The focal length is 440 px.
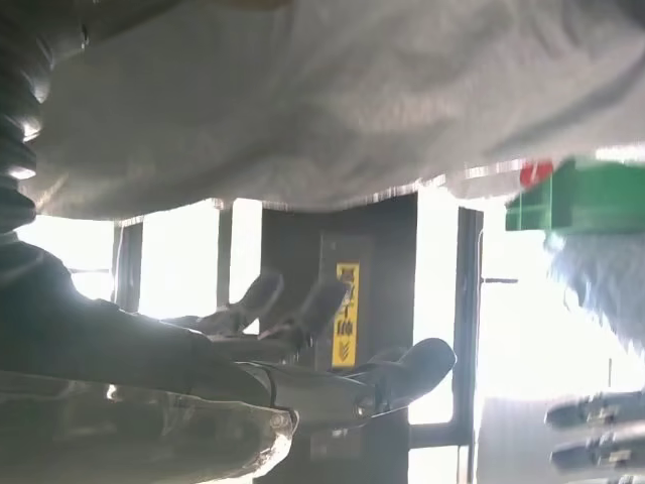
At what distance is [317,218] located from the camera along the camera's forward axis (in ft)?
1.090

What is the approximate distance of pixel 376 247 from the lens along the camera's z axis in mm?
343

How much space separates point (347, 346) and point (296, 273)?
0.232 feet

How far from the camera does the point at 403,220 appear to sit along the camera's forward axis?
34.5 cm

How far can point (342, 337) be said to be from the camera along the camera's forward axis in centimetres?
34.1

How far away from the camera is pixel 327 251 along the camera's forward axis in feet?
1.104

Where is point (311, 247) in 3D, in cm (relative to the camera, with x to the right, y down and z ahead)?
(-0.8, 0.4, 33.4)

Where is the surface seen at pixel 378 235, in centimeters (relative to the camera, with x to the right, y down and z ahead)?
(4.4, -0.5, 34.3)

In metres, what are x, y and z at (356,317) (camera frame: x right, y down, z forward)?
(0.027, 0.059, 0.342)

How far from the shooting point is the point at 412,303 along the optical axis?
1.149 ft

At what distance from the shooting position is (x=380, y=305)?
346 millimetres

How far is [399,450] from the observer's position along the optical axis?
35.2 cm

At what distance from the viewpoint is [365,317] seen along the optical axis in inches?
13.53
